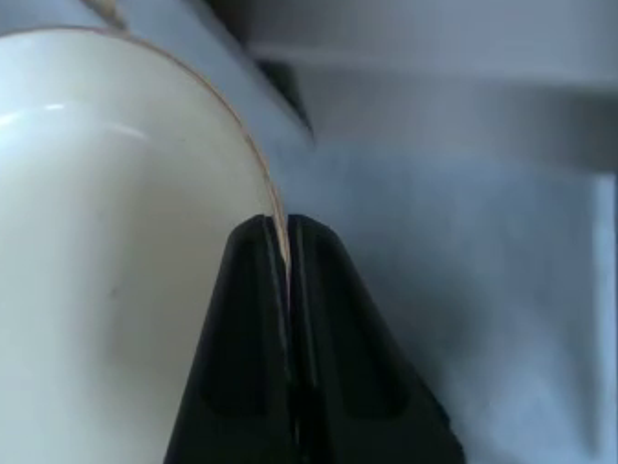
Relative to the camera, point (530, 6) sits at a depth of 20.3 inches.
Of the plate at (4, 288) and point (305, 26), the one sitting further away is point (305, 26).
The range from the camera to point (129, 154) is 7.0 inches.
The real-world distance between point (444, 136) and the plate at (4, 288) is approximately 26.9 inches.
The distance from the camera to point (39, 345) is 6.8 inches.
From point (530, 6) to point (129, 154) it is 17.3 inches.
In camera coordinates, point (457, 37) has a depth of 20.7 inches.
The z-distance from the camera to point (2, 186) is 7.1 inches.
